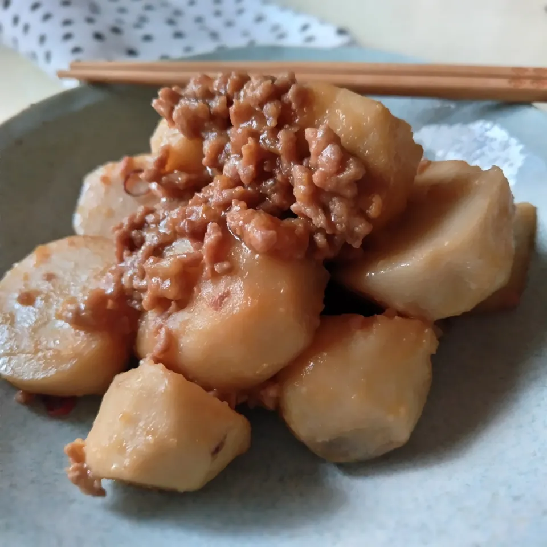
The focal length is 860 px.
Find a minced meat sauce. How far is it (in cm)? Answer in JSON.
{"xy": [239, 189], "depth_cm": 20.1}
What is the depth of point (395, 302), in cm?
19.6
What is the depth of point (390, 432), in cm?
19.1
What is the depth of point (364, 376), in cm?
19.0
